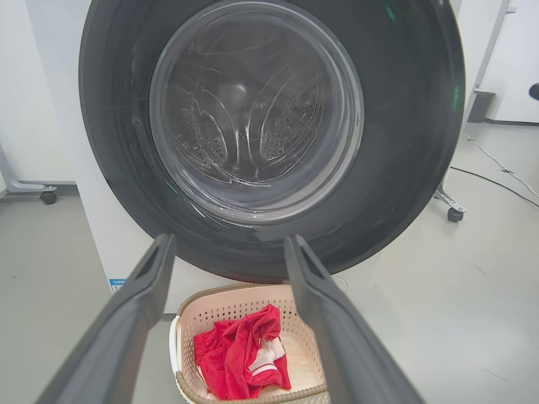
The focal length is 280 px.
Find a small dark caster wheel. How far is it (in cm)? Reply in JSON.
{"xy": [455, 215], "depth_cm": 106.3}
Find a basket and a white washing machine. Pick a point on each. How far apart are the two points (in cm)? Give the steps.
Basket: at (223, 303), depth ≈ 56.6 cm
White washing machine: at (260, 114), depth ≈ 47.1 cm
Difference in the image plane ≈ 36.4 cm
Depth difference = 56.6 − 47.1 = 9.5 cm
Distance = √(difference in the image plane² + depth difference²) = √(36.4² + 9.5²) = 37.6 cm
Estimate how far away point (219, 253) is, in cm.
47.4
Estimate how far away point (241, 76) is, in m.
0.44
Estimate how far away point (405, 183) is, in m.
0.35
